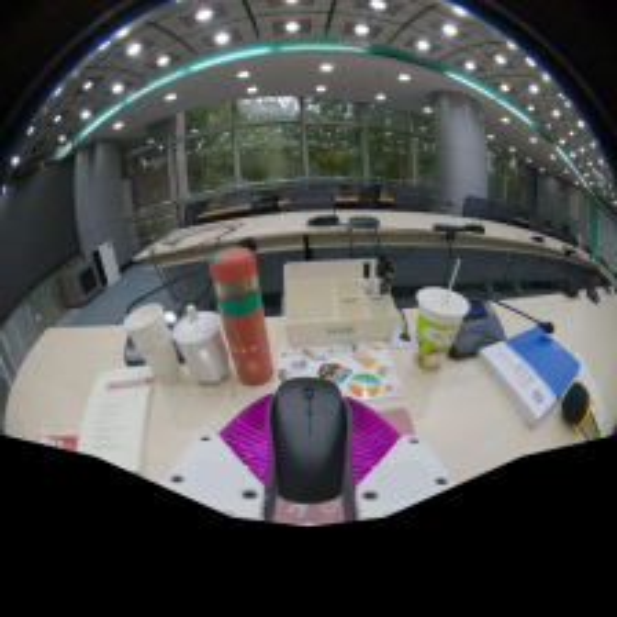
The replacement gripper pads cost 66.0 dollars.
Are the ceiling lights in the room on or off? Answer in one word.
On

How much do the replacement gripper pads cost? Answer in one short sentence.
The replacement gripper pads cost 66.0 dollars.

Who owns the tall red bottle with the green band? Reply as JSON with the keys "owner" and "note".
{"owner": null, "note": "The photo can't show who owns the bottle."}

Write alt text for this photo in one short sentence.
A wide-angle view of a meeting room, with a black computer mouse in front of a desk holding a red bottle, cups and a blue and white book.

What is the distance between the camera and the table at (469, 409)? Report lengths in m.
0.30

